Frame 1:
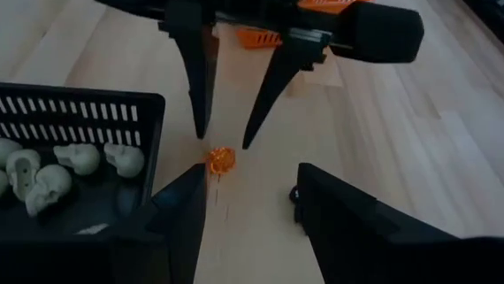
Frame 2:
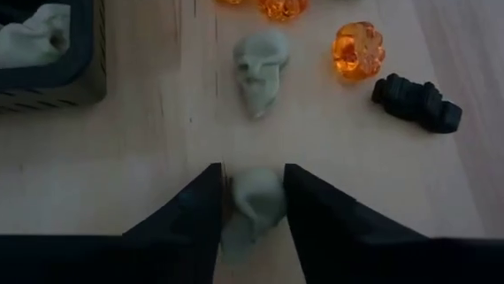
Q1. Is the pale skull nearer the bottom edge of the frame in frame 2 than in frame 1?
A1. no

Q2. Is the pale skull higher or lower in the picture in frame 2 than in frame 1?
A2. higher

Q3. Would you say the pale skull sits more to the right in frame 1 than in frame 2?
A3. no

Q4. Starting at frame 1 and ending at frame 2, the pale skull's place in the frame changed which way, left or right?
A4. right

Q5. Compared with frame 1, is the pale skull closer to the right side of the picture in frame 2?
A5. yes

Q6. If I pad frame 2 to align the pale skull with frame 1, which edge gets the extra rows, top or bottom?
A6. top

